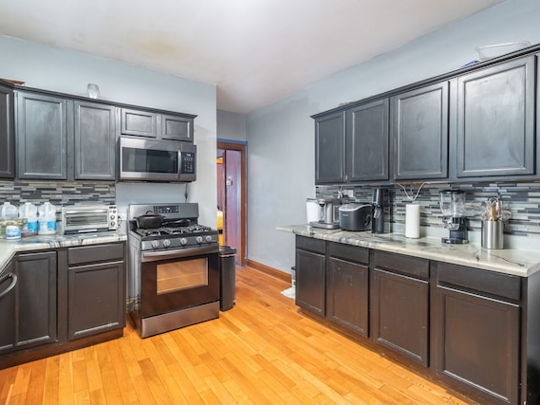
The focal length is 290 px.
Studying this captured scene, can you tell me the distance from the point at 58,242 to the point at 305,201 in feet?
8.90

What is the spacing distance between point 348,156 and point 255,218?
2325 mm

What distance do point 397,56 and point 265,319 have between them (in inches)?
114

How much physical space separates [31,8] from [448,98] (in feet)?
10.3

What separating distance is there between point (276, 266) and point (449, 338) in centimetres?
269

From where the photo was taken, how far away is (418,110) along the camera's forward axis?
234cm

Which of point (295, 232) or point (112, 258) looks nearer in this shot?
point (112, 258)

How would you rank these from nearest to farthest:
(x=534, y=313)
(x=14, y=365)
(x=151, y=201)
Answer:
(x=534, y=313), (x=14, y=365), (x=151, y=201)

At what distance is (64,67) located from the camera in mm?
2746

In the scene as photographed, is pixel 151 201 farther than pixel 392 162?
Yes

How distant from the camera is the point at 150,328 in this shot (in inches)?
102

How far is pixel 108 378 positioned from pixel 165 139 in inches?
84.5

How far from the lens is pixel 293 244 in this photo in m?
4.08

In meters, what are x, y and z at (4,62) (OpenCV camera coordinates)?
(-2.34, -1.24, 2.50)

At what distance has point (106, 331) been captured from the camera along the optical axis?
2447 mm

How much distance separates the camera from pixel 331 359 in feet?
7.53

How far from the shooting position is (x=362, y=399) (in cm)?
186

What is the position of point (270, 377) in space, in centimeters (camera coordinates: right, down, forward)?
(0, 124, 206)

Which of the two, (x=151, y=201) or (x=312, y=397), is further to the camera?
(x=151, y=201)

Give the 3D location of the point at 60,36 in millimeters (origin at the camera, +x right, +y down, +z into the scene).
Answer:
(-1845, -1460, 2508)

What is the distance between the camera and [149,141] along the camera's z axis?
9.23ft

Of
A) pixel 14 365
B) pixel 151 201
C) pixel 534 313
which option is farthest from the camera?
pixel 151 201

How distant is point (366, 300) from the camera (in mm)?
2402
